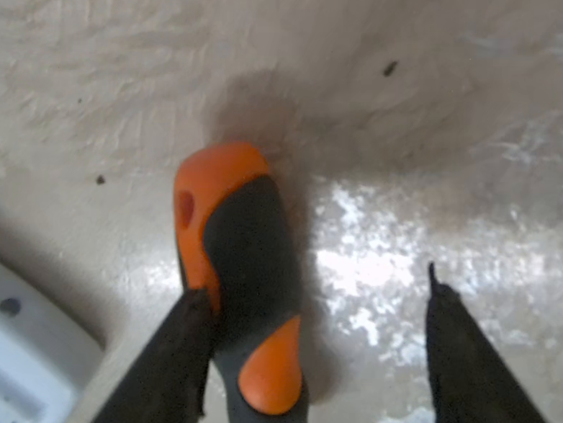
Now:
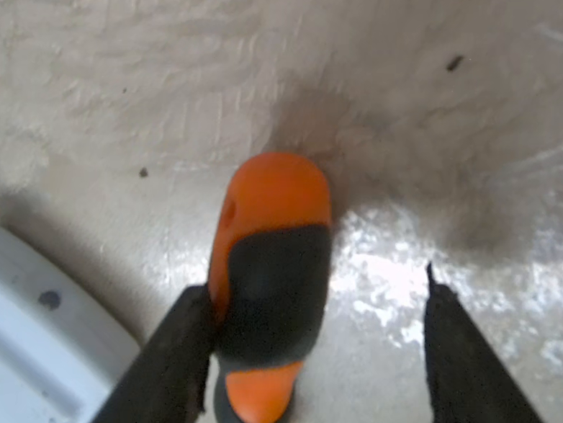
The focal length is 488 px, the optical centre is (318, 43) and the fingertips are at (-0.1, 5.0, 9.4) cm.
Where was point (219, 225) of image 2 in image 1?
[173, 228]
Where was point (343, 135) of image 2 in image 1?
[290, 138]
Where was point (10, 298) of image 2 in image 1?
out of view
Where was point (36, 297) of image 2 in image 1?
out of view
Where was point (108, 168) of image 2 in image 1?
[65, 177]
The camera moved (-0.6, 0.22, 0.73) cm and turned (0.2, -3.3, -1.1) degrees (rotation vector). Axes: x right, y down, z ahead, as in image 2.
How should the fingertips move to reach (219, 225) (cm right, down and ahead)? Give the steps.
In image 1: (173, 228)
Lens distortion: small
Corrected for the turn = (173, 228) rotated by (-0.2, 3.3, 1.1) degrees = (199, 225)
Shift in x = 199 - 219 = -20 px
Pixels from centre = 199 - 318 = -119 px
Depth = (focal length * move right - pixels from centre * move ahead) / shift = (488 * (-0.6) - (-119) * 0.73) / (-20) = (-292.8 - (-86.87)) / (-20) = -205.93 / (-20) = 10.3 cm
Right of the camera: about -2.1 cm
Down from the camera: about 3.6 cm
From the fingertips = (right, down, depth) - fingertips = (-2.1, 3.6, 10.3) - (-0.1, 5.0, 9.4) = (-2.0, -1.4, 0.9) cm
Is that point where the fingertips would close? maybe
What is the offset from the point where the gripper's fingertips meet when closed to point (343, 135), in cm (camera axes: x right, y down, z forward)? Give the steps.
In image 1: (290, 138)
Lens distortion: small
Corrected for the turn = (290, 138) rotated by (-0.2, 3.3, 1.1) degrees = (316, 139)
Shift in x = 316 - 343 = -27 px
Pixels from centre = 316 - 318 = -2 px
Depth = (focal length * move right - pixels from centre * move ahead) / shift = (488 * (-0.6) - (-2) * 0.73) / (-27) = (-292.8 - (-1.46)) / (-27) = -291.34 / (-27) = 10.8 cm
Right of the camera = (x - centre x) * depth / focal length = (343 - 318) * 10.8 / 488 = 0.6 cm
Down from the camera = (y - centre y) * depth / focal length = (135 - 43) * 10.8 / 488 = 2.0 cm
From the fingertips = (right, down, depth) - fingertips = (0.6, 2.0, 10.8) - (-0.1, 5.0, 9.4) = (0.7, -3.0, 1.4) cm
Is that point where the fingertips would close? no
